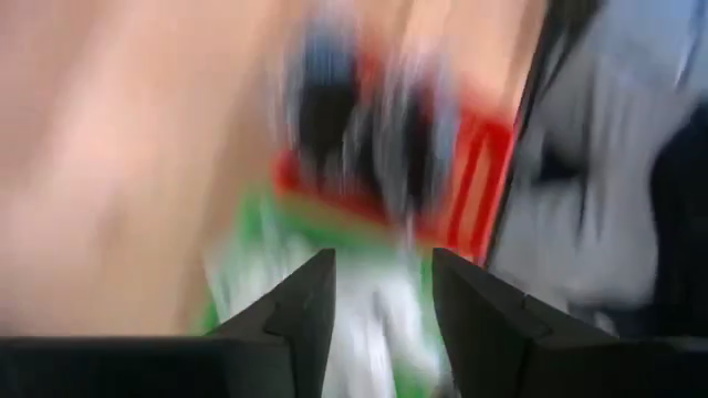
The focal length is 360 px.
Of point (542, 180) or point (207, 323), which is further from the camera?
point (542, 180)

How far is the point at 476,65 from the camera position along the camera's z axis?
317 millimetres

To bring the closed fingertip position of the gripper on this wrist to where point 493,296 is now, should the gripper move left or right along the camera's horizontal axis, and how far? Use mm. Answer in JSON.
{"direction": "right", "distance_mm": 18}

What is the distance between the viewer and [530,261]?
2.128 feet

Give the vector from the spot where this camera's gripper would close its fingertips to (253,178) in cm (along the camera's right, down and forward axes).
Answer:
(-8.3, -3.6, 14.5)

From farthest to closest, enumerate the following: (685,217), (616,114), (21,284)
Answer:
(616,114)
(685,217)
(21,284)

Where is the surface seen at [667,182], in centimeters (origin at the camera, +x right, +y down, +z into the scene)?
(54.5, -3.4, 62.0)

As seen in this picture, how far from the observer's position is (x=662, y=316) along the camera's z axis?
69.6cm

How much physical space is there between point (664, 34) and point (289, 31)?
2.553ft

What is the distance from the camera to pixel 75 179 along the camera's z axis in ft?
0.716

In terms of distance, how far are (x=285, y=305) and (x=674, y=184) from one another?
2.570 ft

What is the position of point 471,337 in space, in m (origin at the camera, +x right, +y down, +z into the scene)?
(0.025, 0.029, 0.077)

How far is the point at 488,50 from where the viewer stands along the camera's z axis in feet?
1.056

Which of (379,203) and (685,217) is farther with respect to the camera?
(685,217)

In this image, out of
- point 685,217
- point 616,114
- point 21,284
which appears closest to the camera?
point 21,284

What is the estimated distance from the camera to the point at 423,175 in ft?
0.827

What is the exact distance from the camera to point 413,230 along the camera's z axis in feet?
0.809

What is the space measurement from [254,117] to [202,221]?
0.265 feet

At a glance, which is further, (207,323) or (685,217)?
(685,217)

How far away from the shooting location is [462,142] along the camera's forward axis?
0.268 meters

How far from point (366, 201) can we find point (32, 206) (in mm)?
202

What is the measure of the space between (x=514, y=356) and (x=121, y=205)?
243mm

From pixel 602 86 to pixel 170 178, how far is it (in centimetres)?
74.2

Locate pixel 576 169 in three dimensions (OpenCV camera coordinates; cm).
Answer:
(45.0, -6.7, 72.6)

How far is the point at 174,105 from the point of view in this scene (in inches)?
9.31

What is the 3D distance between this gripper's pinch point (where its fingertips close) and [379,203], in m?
0.134

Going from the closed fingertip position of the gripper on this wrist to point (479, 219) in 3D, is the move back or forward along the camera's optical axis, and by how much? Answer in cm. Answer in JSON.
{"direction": "forward", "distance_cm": 14.8}
